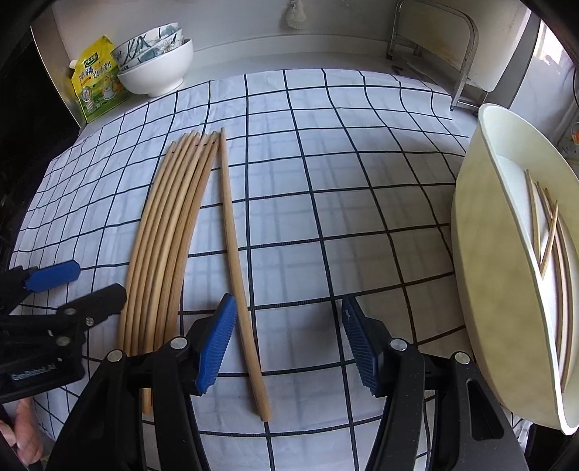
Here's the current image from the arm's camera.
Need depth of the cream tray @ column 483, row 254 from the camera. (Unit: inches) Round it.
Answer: 3 in
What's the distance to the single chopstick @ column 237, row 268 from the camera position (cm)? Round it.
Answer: 14 cm
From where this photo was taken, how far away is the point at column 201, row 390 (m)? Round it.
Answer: 0.06 m
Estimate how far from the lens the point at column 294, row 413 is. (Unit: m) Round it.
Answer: 0.10 m
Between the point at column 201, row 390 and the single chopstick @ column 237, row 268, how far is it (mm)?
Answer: 83 mm
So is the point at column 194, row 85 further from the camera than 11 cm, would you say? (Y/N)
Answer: Y
